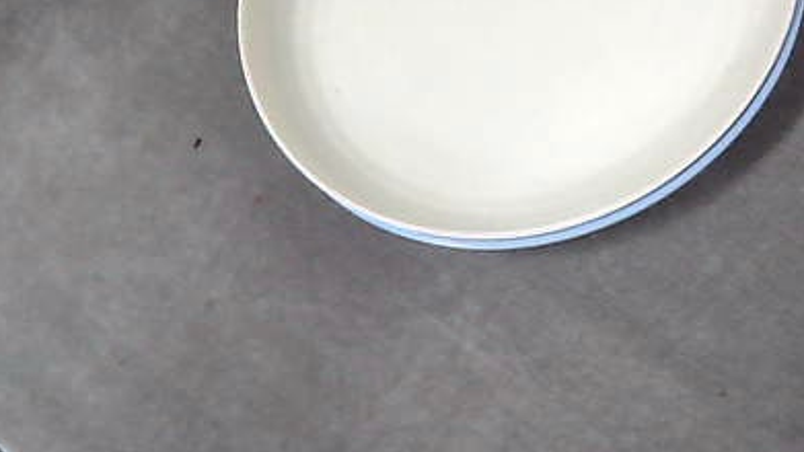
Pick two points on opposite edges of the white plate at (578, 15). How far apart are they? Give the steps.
Physical size: about 20.3 cm
Edge pixels: (237, 15), (802, 15)
Size in the image = 802 - 237 = 565 px
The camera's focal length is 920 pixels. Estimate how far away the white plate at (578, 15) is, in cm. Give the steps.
Depth = focal length * physical size / size in the image = 920 * 20.3 / 565 = 33.1 cm
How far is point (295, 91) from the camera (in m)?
0.366
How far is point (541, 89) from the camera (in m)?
0.347
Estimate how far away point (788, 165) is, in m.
0.315
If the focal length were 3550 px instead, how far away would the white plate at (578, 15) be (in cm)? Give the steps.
Depth = focal length * physical size / size in the image = 3550 * 20.3 / 565 = 127.5 cm
